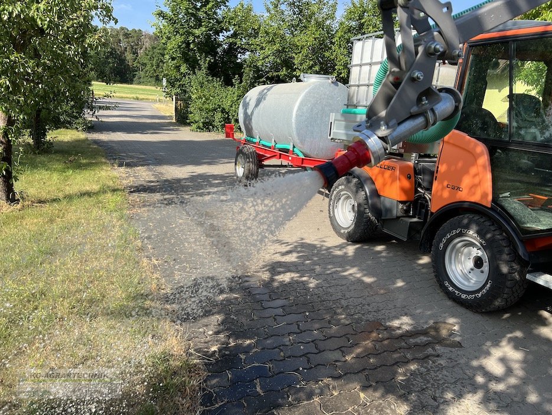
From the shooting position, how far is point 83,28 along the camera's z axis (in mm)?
6379

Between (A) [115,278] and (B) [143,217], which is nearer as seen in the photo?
(A) [115,278]

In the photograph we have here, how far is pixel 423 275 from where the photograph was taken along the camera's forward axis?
5168 millimetres

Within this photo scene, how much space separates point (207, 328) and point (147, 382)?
89 cm

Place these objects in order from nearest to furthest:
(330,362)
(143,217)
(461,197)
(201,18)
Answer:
1. (330,362)
2. (461,197)
3. (143,217)
4. (201,18)

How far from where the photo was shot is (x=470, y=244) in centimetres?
422

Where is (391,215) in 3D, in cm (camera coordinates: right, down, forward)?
(154, 11, 543)

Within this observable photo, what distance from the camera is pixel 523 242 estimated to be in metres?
3.85

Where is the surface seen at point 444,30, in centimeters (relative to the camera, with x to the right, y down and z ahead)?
(75, -78, 180)

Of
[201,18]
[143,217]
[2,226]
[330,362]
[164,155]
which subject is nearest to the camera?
[330,362]

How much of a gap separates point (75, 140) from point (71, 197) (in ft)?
33.1

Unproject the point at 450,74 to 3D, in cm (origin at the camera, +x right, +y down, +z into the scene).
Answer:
(219, -166, 510)

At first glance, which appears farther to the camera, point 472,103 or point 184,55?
point 184,55

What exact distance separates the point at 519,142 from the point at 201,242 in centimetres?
416

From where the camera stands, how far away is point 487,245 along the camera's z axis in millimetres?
3941

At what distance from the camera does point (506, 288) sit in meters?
3.83

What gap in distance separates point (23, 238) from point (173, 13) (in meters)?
21.0

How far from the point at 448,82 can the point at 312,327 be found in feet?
11.5

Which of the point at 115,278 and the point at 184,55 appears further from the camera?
the point at 184,55

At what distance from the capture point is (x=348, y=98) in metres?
6.78

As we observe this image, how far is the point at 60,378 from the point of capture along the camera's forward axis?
9.71ft

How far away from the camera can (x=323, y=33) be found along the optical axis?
52.9 feet

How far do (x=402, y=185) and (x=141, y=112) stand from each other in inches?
1338
